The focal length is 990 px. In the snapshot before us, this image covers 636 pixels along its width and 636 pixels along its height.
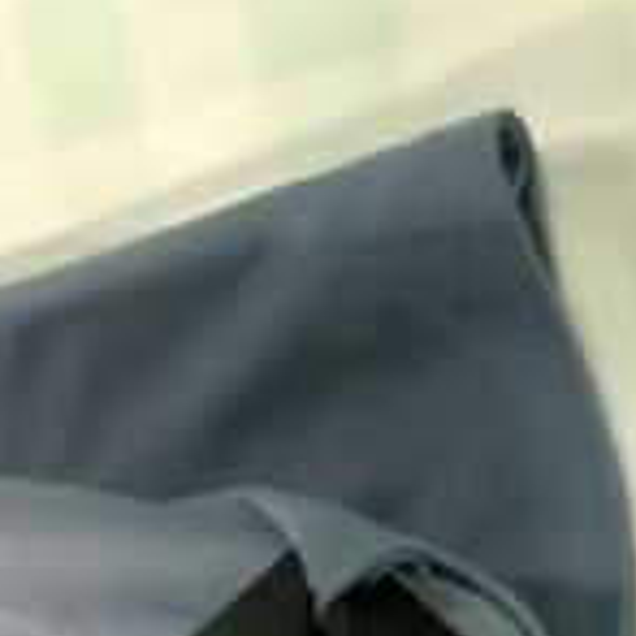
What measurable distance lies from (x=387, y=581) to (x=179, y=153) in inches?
5.00

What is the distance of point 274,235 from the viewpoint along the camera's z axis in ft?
0.736

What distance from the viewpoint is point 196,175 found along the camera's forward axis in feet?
0.815

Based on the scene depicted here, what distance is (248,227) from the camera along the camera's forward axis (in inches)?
8.97

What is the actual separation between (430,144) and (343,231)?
0.026 meters

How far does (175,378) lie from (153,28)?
0.085 m

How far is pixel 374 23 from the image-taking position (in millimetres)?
208

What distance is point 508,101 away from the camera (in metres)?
0.195

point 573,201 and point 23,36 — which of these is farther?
point 23,36

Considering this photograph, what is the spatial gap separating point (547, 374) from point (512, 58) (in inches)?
2.47

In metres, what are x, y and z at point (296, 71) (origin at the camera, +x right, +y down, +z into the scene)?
(-0.005, -0.054, 0.222)

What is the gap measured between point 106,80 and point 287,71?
0.059 meters

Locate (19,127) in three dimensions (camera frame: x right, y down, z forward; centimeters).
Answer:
(-8.4, -5.3, 28.2)

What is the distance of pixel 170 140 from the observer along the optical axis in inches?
9.84

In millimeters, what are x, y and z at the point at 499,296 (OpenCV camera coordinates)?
(37, -4, 204)

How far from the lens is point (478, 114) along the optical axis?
7.74 inches

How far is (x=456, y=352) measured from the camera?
0.213 metres

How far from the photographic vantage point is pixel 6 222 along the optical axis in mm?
299
